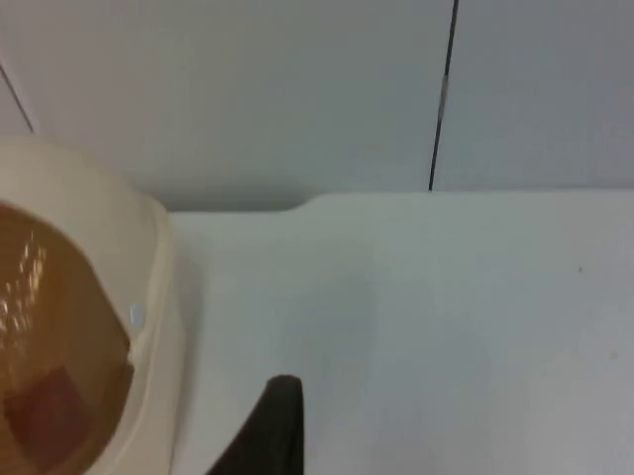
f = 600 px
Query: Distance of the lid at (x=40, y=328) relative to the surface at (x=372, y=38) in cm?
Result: Around 34.8 centimetres.
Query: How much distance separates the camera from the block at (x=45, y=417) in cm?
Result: Around 31.1 centimetres.
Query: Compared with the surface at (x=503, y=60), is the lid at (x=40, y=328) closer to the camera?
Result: Yep.
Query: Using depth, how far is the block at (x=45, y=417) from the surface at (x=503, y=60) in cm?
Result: Around 44.1 centimetres.
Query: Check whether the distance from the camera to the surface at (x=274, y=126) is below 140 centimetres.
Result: Yep.
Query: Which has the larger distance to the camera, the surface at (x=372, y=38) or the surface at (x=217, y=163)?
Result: The surface at (x=217, y=163).
